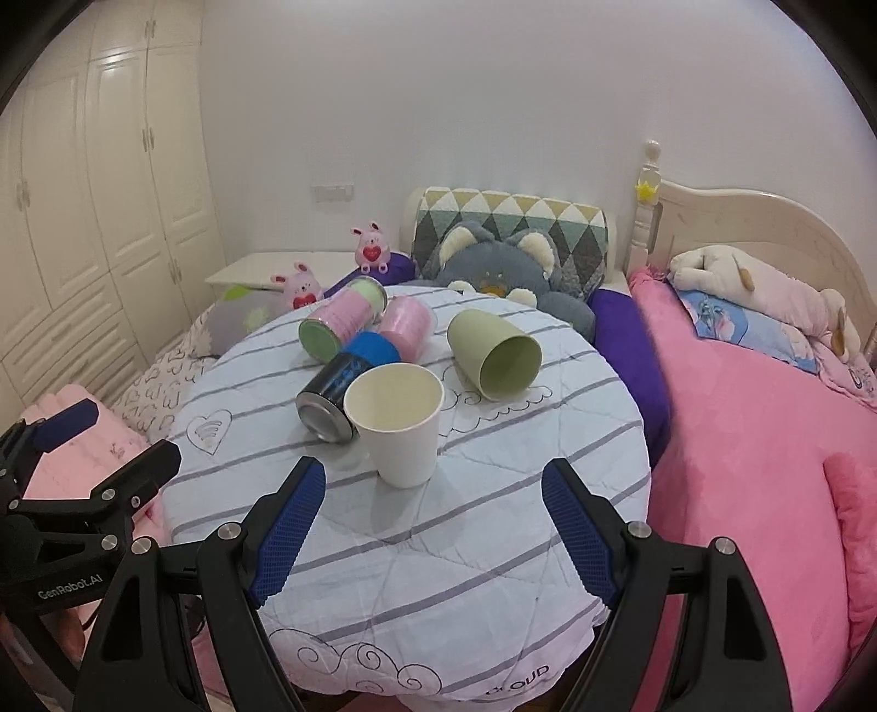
**Question:** Is the width of the green cup at 485,352 smaller than 9.8 centimeters?
**Answer:** yes

**Question:** which way does the white paper cup at 394,404 need to move to get to the cushion at 576,228? left or right?
**Answer:** right

**Question:** In image coordinates, must the green cup at 485,352 move up or down to reach the cushion at 576,228?
**Answer:** up

**Question:** does moving the green cup at 485,352 to the cushion at 576,228 mean bringing it closer to the camera or farther from the camera?
**Answer:** farther

**Question:** Image-space vertical direction needed to move the cushion at 576,228 onto the white paper cup at 394,404: up or down?
**Answer:** down

**Question:** is the white paper cup at 394,404 farther from the camera than the cushion at 576,228 or closer? one word please
**Answer:** closer

